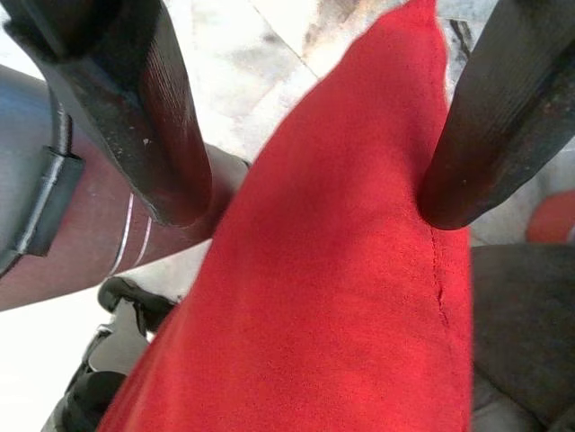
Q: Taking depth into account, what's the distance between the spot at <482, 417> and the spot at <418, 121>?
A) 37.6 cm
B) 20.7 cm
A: A
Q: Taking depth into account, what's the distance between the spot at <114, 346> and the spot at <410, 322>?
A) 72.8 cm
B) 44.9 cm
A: B
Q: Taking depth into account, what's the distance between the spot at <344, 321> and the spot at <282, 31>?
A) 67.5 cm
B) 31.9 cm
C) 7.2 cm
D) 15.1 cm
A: A
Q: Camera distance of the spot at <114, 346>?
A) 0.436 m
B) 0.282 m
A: A
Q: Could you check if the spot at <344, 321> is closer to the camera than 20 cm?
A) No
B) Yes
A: B
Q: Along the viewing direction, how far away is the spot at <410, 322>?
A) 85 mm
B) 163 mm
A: A
